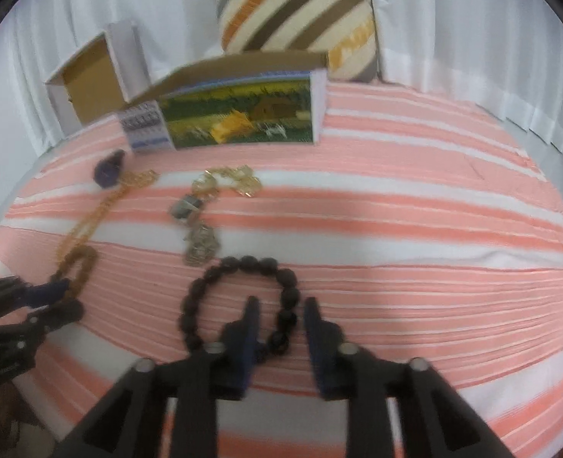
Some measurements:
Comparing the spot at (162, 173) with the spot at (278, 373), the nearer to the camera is the spot at (278, 373).
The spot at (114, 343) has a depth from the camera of 0.116 meters.
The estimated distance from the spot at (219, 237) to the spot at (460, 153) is 0.316 meters.
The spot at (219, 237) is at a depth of 0.173 meters.
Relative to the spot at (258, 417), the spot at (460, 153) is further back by 0.150 meters.
